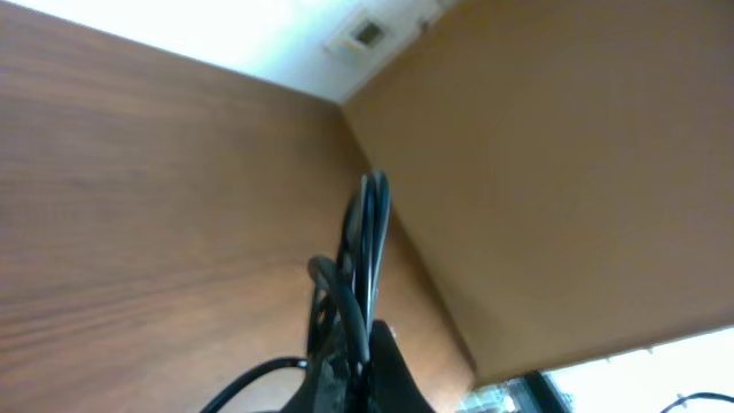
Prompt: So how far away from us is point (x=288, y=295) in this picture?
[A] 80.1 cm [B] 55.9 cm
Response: [B] 55.9 cm

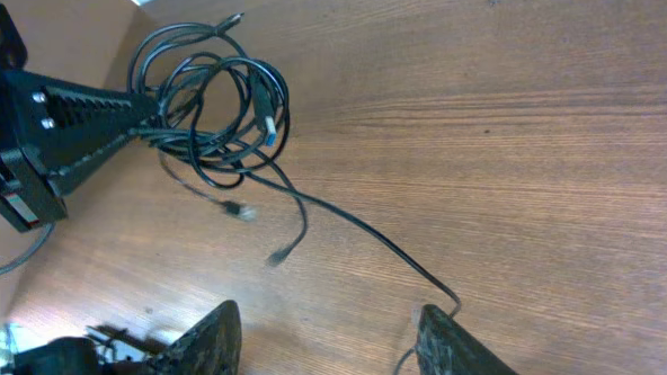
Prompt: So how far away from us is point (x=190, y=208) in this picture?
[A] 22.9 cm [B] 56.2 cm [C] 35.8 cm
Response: [B] 56.2 cm

